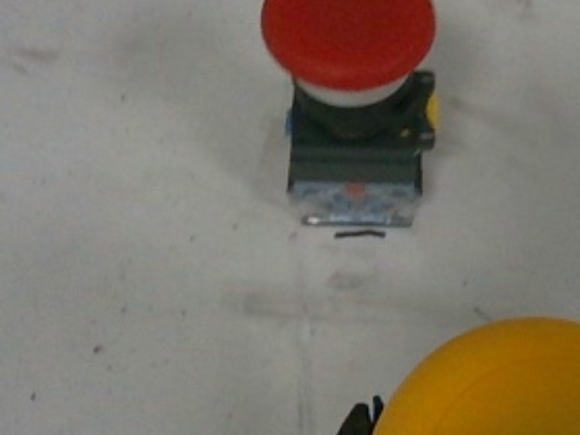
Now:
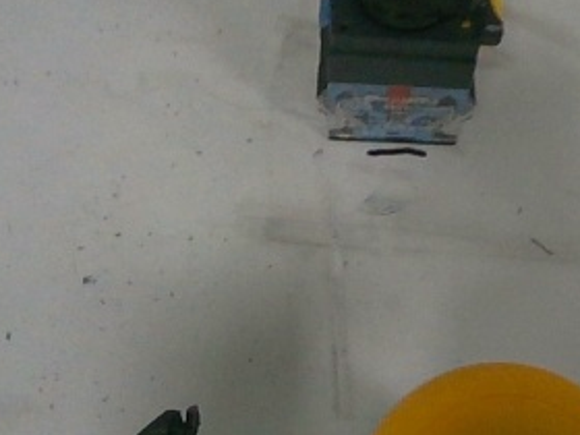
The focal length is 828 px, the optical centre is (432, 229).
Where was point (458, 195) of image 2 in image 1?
[412, 271]
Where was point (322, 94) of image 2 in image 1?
[291, 190]
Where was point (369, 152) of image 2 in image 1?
[336, 234]
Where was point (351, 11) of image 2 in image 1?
[307, 126]
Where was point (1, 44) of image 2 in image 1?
[31, 148]
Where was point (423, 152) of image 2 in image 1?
[383, 233]
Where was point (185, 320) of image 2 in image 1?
[177, 382]
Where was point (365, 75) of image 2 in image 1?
[325, 175]
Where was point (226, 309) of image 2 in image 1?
[212, 373]
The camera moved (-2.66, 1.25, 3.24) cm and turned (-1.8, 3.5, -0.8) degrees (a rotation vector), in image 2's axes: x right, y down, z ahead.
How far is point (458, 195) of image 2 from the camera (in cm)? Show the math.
Same point in image 1: (412, 271)
Lens distortion: small
With the camera's turn undone = (412, 271) rotated by (1.8, -3.5, 0.8) degrees = (361, 244)
Disparity in x = 361 - 458 = -97 px
Pixels from centre = 361 - 432 = -71 px
Depth = (focal length · move right - pixels from centre · move ahead) / disparity = (828 · (-2.66) - (-71) · 3.24) / (-97) = (-2202.48 - (-230.04)) / (-97) = -1972.44 / (-97) = 20.3 cm
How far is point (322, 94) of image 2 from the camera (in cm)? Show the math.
Same point in image 1: (291, 190)
Lens distortion: small
With the camera's turn undone = (291, 190) rotated by (1.8, -3.5, 0.8) degrees = (239, 161)
Disparity in x = 239 - 322 = -83 px
Pixels from centre = 239 - 432 = -193 px
Depth = (focal length · move right - pixels from centre · move ahead) / disparity = (828 · (-2.66) - (-193) · 3.24) / (-83) = (-2202.48 - (-625.32)) / (-83) = -1577.16 / (-83) = 19.0 cm
